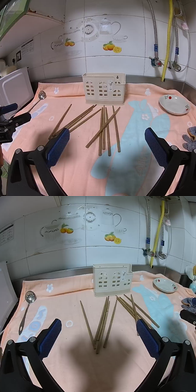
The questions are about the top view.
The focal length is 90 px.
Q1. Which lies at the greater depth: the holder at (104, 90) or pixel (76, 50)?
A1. pixel (76, 50)

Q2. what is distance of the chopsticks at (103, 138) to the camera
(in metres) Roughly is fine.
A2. 0.27

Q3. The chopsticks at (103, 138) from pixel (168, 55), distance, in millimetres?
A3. 521

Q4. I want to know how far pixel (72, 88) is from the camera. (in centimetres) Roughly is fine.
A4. 53

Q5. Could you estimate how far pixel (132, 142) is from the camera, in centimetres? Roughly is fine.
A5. 24

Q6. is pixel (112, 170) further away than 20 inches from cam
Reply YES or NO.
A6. NO

